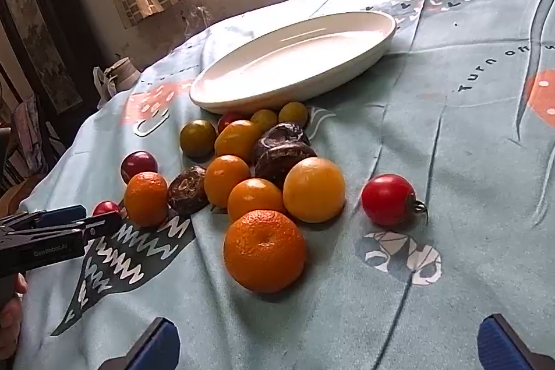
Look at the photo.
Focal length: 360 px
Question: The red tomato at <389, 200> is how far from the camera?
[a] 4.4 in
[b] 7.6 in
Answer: b

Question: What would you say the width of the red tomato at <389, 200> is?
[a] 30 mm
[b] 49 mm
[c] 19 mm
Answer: a

